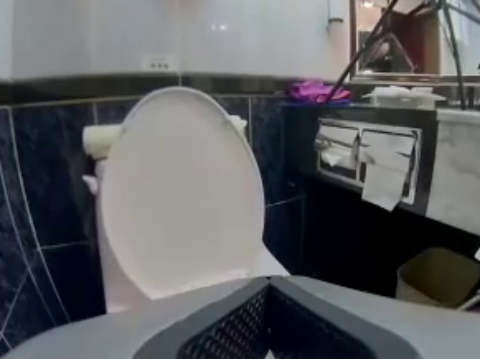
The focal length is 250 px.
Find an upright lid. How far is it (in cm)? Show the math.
Pixel: (175, 196)
Edge pixels: (96, 210), (258, 172)
Span in the image = √((258 - 96)² + (210 - 172)²) = 166 px
Actual span ≈ 35.9 cm
Depth = focal length · actual span / span in the image = 250 · 35.9 / 166 = 54.1 cm
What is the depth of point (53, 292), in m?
0.578
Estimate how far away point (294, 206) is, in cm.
97.8
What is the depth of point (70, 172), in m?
0.580
